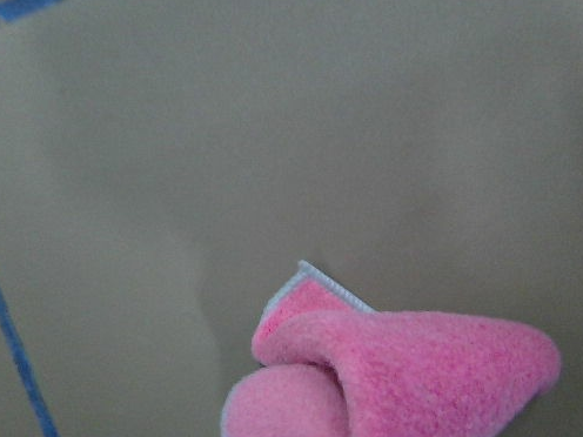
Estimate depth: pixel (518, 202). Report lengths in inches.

9.5 inches

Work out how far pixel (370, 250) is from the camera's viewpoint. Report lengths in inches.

10.1 inches

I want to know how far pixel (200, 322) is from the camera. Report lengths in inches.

10.9 inches

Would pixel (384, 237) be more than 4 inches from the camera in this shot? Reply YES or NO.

YES

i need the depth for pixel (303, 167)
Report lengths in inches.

9.9 inches

